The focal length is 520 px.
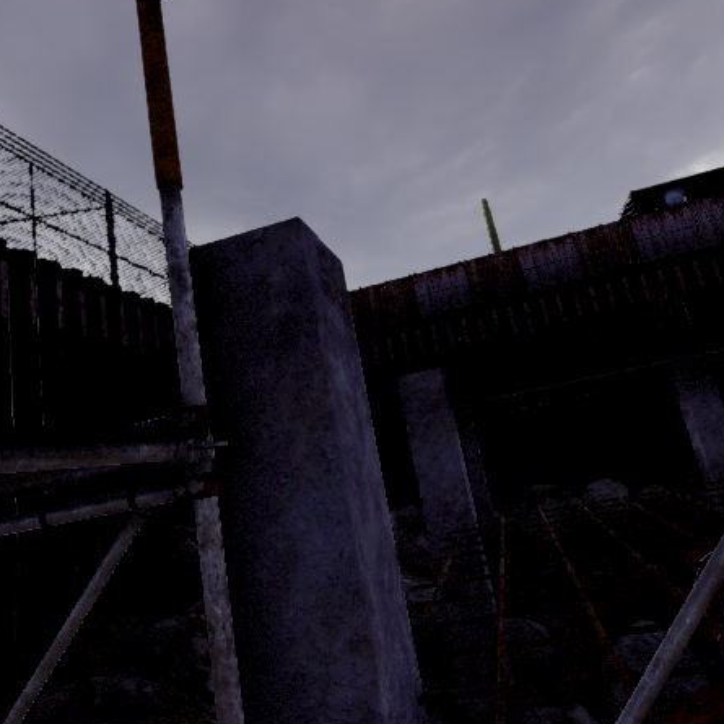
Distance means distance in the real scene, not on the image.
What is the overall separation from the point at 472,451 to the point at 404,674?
968 cm

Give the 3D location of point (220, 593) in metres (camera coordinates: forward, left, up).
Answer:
(1.65, 0.43, -0.71)

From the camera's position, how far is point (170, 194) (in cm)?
190

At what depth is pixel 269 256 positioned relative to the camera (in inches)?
84.5

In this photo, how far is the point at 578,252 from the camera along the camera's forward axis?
18318 millimetres

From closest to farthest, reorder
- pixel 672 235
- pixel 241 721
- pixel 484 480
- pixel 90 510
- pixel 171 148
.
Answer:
pixel 241 721, pixel 90 510, pixel 171 148, pixel 484 480, pixel 672 235

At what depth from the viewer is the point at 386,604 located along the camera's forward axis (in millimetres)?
2100

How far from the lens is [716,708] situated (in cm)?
246

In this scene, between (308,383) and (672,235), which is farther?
(672,235)

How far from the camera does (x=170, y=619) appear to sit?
799 centimetres

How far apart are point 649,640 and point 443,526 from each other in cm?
360

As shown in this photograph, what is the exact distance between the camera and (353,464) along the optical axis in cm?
210

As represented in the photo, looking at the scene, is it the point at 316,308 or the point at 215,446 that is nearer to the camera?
the point at 215,446

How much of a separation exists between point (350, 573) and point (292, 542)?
0.80ft

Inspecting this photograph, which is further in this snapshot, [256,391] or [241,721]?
[256,391]

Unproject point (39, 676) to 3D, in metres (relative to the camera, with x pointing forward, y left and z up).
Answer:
(1.84, 1.08, -1.06)

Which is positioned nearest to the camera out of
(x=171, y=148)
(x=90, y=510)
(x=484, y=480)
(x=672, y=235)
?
(x=90, y=510)

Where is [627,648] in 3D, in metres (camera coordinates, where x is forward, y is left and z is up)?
(7.26, -3.69, -3.97)

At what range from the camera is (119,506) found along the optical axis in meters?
1.78

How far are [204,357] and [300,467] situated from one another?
0.61 m

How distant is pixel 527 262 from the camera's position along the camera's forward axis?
738 inches

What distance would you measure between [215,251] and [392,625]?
1.70 meters

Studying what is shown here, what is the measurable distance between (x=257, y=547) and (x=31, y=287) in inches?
318
